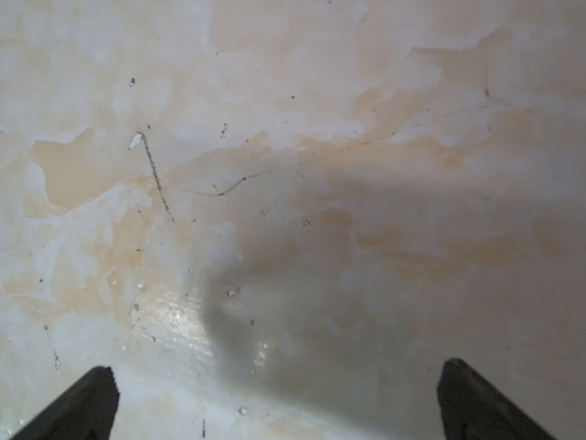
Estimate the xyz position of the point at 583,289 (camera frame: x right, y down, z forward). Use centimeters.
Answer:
(8.5, 1.8, 10.5)

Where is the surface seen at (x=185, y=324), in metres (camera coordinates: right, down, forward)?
(-0.041, 0.036, 0.127)

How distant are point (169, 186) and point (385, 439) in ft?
0.362

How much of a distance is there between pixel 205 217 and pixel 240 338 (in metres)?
0.043

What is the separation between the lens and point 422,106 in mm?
107

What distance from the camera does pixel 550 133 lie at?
10.2cm

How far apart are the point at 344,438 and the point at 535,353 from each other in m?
0.065

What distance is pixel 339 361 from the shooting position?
0.119 meters

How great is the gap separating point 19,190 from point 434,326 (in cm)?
16.7

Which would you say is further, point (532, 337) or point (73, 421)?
point (532, 337)

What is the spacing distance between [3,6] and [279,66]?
0.406 ft

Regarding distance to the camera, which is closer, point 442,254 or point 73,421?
point 73,421

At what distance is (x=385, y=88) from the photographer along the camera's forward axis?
108 millimetres

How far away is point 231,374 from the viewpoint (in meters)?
0.126

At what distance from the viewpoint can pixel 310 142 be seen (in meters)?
0.114

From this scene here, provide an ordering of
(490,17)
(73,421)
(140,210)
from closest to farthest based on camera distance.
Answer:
(73,421)
(490,17)
(140,210)

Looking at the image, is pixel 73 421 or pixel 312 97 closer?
pixel 73 421

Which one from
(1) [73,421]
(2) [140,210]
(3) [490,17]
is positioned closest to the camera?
(1) [73,421]

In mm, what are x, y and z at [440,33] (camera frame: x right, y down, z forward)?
(47, -56, 104)

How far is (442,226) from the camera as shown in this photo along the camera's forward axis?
0.360ft

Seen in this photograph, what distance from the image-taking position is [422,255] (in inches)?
4.39

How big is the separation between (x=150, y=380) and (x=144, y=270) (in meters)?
0.040

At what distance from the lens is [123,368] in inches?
5.23
